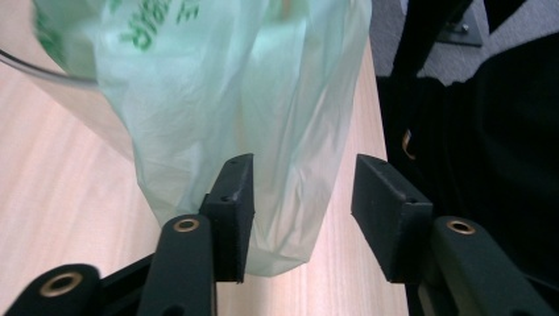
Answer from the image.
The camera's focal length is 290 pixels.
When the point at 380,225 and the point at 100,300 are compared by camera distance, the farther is the point at 380,225.
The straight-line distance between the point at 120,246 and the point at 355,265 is 18.3 cm.
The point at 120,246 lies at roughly 21.9 cm from the camera.
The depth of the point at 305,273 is 22.1 cm.
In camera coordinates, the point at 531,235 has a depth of 27.8 cm.
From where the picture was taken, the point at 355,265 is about 22.6 cm away.
